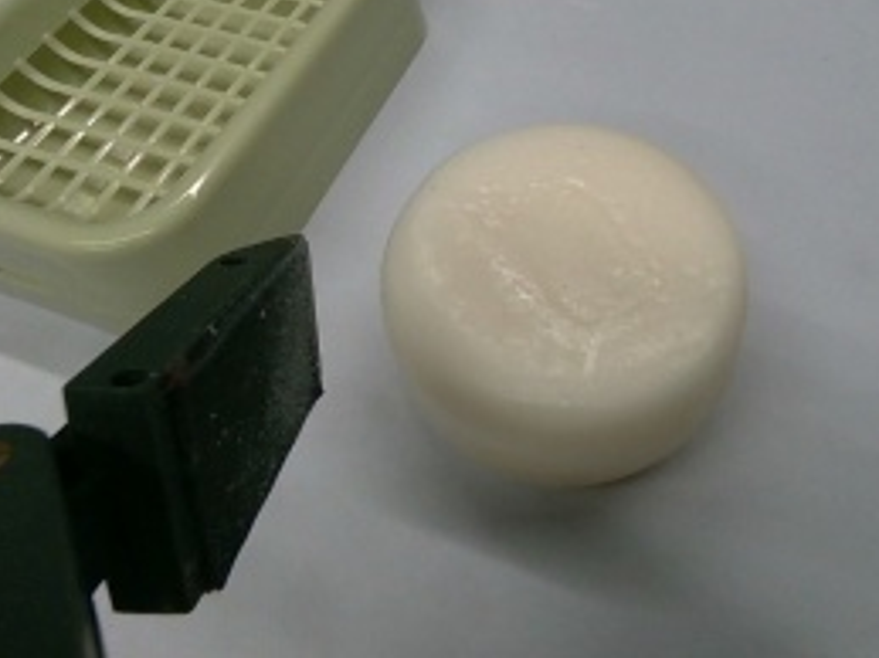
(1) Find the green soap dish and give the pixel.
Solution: (137, 76)
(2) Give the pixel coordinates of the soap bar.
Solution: (565, 303)
